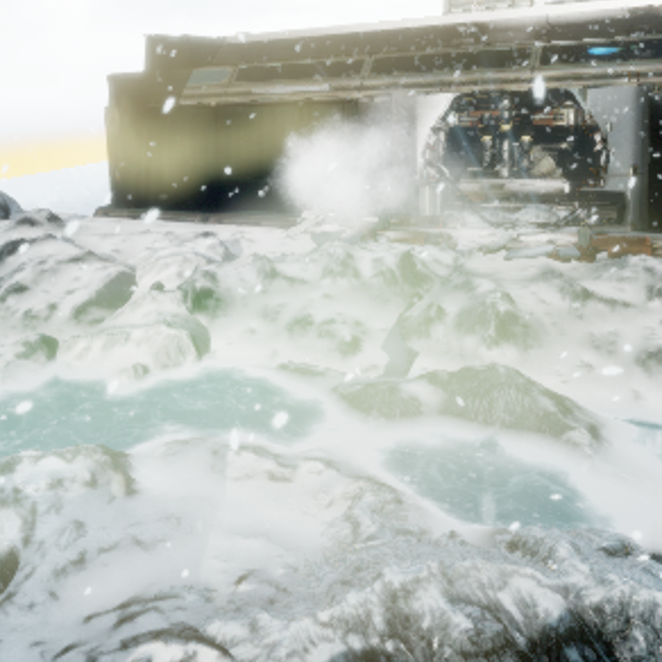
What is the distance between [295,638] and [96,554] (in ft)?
7.39

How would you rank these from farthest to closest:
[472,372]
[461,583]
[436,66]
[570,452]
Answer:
[436,66] → [472,372] → [570,452] → [461,583]

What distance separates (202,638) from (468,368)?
5525 millimetres

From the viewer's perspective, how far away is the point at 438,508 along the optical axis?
27.0 ft

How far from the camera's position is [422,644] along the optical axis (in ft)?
19.0

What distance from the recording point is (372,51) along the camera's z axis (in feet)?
57.0

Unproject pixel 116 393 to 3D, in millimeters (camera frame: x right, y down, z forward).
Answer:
(-3180, 871, 10647)

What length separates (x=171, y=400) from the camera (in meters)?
10.9

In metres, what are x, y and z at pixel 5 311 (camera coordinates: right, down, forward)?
(-5.99, -0.35, 12.74)

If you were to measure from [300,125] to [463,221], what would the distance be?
430cm

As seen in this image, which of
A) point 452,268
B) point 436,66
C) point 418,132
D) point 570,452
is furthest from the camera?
point 436,66

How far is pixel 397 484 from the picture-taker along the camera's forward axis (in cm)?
863

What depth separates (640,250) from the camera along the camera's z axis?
43.2ft

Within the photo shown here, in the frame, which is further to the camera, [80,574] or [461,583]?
[80,574]

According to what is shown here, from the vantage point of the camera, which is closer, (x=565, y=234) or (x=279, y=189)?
(x=565, y=234)

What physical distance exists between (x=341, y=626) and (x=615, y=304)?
7.42 meters

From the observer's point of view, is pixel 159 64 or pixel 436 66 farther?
pixel 436 66

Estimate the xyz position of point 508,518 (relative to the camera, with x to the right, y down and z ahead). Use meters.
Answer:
(1.74, 1.81, 8.36)

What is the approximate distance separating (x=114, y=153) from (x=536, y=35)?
10893mm

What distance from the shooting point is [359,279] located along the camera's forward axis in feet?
41.7

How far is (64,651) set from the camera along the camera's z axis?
5727 millimetres

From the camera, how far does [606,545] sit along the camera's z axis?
702 cm

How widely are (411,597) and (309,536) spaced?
167 centimetres
